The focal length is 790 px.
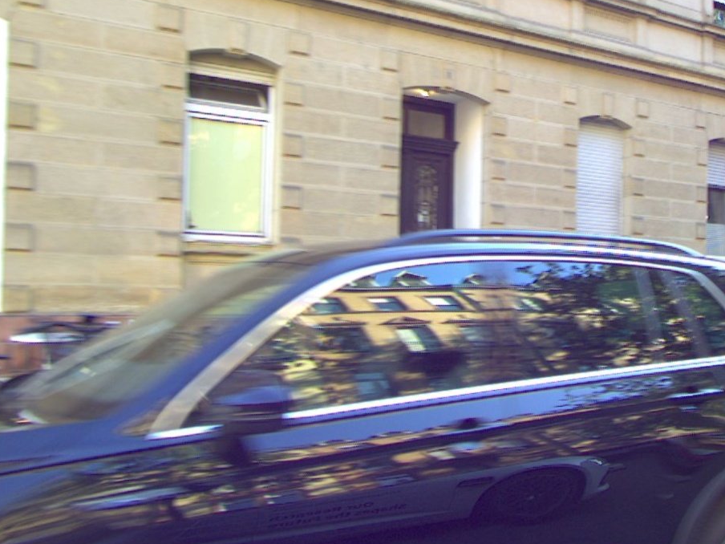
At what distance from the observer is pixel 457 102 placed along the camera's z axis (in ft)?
37.5

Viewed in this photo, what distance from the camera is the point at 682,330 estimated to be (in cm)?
298

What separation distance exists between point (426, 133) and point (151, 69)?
4.22m

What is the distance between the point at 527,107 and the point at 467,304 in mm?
9056

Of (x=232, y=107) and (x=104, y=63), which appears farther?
(x=232, y=107)

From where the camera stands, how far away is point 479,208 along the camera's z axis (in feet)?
35.4

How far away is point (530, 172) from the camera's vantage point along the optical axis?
1109 cm

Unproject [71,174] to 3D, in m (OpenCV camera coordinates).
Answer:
(-2.94, -0.95, 8.39)

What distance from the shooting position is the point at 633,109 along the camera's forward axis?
1196 cm

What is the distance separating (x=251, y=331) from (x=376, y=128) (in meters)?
7.97

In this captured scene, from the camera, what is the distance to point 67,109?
27.4 feet

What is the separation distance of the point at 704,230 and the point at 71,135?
10.2 metres

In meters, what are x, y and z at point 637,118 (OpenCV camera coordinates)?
(4.31, -2.32, 12.01)

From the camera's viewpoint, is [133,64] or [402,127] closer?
[133,64]

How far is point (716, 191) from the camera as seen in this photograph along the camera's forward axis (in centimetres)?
1373

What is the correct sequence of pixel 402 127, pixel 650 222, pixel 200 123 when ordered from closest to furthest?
pixel 200 123 < pixel 402 127 < pixel 650 222

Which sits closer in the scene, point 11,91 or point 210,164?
point 11,91

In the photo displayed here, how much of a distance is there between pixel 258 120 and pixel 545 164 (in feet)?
13.8

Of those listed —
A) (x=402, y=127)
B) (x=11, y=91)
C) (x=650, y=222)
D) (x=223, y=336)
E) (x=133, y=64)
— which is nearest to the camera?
(x=223, y=336)

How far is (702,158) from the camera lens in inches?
506

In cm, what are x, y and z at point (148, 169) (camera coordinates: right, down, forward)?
(-228, -106, 875)

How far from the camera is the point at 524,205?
1104 centimetres

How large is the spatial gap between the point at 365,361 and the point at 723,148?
1171cm
